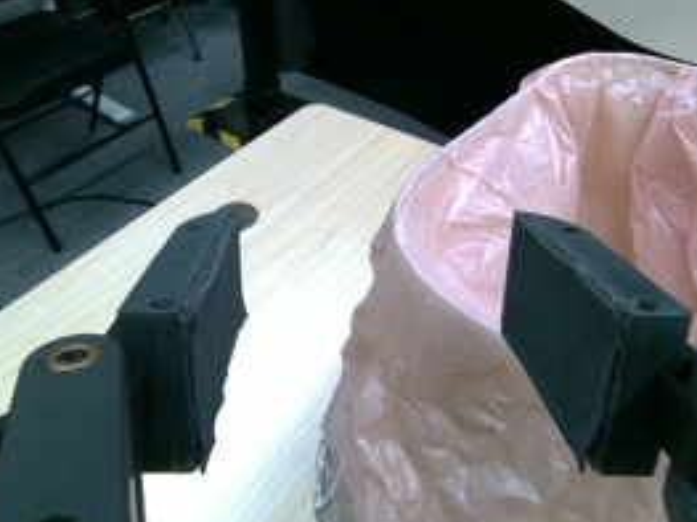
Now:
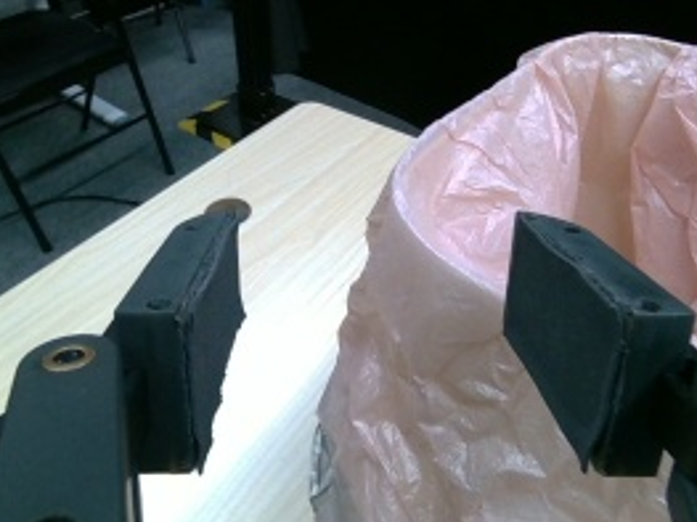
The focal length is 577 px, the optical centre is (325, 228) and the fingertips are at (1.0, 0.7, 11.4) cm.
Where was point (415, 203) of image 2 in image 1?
[415, 234]
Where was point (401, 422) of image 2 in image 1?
[403, 442]
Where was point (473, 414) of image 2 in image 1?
[473, 440]
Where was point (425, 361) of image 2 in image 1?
[427, 389]
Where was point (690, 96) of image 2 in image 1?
[688, 115]
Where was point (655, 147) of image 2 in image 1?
[655, 164]
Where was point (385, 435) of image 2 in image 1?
[387, 453]
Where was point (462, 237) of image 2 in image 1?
[461, 265]
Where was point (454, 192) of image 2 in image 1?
[454, 219]
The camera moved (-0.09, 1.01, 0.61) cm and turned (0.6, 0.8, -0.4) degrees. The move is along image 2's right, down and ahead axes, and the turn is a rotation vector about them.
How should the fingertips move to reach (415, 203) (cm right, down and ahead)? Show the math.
Same point in image 1: (415, 234)
Lens distortion: small
Corrected for the turn = (415, 234) rotated by (-0.6, -0.8, 0.4) degrees = (407, 241)
Parallax in y = 241 - 203 = 38 px
Pixels from centre = 241 - 228 = 13 px
Depth = (focal length * move down - pixels from centre * move ahead) / parallax = (577 * 1.01 - 13 * 0.61) / 38 = (582.77 - 7.93) / 38 = 574.84 / 38 = 15.1 cm
Right of the camera = (x - centre x) * depth / focal length = (415 - 325) * 15.1 / 577 = 2.4 cm
Down from the camera = (y - centre y) * depth / focal length = (203 - 228) * 15.1 / 577 = -0.7 cm
Offset = (right, down, depth) - fingertips = (2.4, -0.7, 15.1) - (1.0, 0.7, 11.4) = (1.4, -1.4, 3.7) cm
Would closing now pinch that exact spot? no
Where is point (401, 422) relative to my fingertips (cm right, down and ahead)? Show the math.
Same point in image 1: (403, 442)
Lens distortion: small
Corrected for the turn = (403, 442) rotated by (-0.6, -0.8, 0.4) degrees = (394, 449)
Parallax in y = 449 - 422 = 27 px
Pixels from centre = 449 - 228 = 221 px
Depth = (focal length * move down - pixels from centre * move ahead) / parallax = (577 * 1.01 - 221 * 0.61) / 27 = (582.77 - 134.81) / 27 = 447.96 / 27 = 16.6 cm
Right of the camera = (x - centre x) * depth / focal length = (401 - 325) * 16.6 / 577 = 2.2 cm
Down from the camera = (y - centre y) * depth / focal length = (422 - 228) * 16.6 / 577 = 5.6 cm
Offset = (right, down, depth) - fingertips = (2.2, 5.6, 16.6) - (1.0, 0.7, 11.4) = (1.2, 4.9, 5.2) cm
Would closing now pinch that exact spot? no
